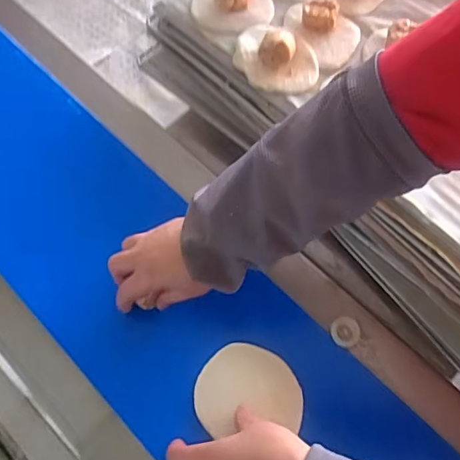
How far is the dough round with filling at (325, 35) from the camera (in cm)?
57.7
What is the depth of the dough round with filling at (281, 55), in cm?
55.2
